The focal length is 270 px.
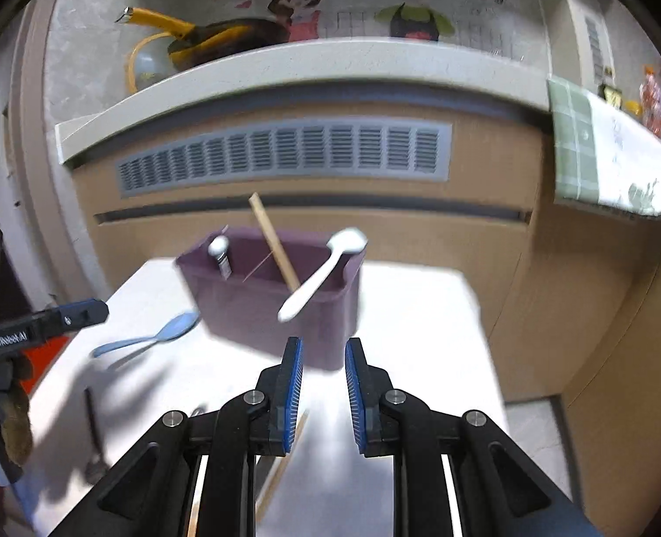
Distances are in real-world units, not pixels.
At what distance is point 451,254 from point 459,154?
154 mm

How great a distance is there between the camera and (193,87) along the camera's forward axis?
0.280 metres

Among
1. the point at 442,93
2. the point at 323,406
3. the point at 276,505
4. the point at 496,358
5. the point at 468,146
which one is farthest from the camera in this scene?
the point at 496,358

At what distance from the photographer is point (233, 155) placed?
357 mm

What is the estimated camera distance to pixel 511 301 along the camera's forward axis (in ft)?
1.355

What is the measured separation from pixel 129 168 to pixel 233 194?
0.245m

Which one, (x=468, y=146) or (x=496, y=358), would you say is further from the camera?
(x=496, y=358)

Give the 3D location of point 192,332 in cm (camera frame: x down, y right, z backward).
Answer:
(8.2, -17.7, -30.8)

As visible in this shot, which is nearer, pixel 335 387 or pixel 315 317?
pixel 315 317

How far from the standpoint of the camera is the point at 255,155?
0.355 metres

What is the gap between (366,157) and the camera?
1.107 ft

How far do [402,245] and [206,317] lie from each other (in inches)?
11.41

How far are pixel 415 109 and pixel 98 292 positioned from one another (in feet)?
2.669

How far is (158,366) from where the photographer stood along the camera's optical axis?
0.846 feet

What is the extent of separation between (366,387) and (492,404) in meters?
0.213

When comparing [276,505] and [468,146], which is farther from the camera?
[468,146]

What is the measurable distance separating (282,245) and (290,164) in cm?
14.4

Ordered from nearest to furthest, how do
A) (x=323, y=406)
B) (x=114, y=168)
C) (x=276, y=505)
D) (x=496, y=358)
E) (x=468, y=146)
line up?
(x=276, y=505)
(x=323, y=406)
(x=468, y=146)
(x=114, y=168)
(x=496, y=358)

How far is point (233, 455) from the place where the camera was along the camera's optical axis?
5.2 cm

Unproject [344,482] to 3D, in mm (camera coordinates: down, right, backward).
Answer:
(168, 12, -162)

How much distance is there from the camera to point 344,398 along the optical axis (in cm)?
23.3

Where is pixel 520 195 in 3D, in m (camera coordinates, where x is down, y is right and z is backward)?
(-0.112, 0.286, -0.319)

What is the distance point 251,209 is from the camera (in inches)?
16.09
